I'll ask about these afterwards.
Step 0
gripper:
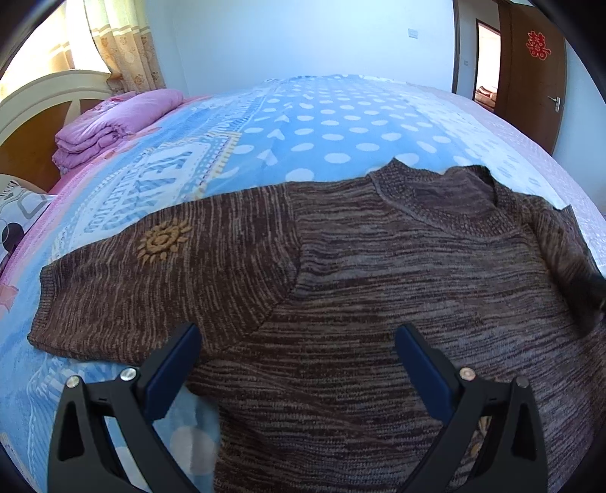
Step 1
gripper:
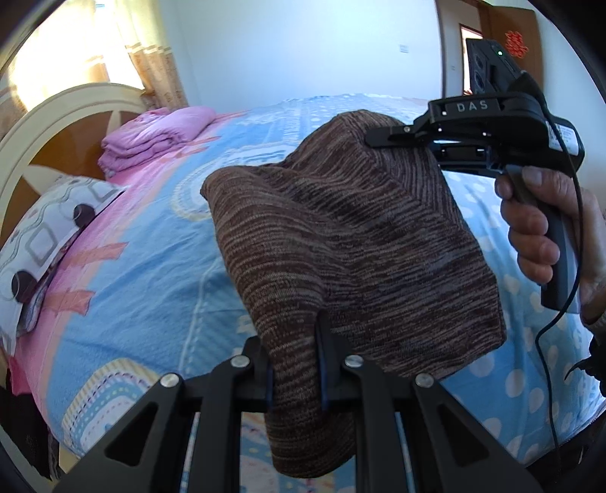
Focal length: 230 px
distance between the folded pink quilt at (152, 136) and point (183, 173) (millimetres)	436
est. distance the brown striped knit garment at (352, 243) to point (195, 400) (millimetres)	120
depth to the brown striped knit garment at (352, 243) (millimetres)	142
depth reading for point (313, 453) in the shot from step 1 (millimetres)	71
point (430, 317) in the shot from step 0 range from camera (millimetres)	113
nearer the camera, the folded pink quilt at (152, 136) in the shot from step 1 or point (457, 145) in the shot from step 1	point (457, 145) in the shot from step 1
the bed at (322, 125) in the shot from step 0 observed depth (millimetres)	335
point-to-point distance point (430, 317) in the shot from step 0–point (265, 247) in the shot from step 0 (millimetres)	117
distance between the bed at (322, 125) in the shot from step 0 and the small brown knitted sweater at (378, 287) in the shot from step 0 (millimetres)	310
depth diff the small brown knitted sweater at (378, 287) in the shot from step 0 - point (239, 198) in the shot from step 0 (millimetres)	-75
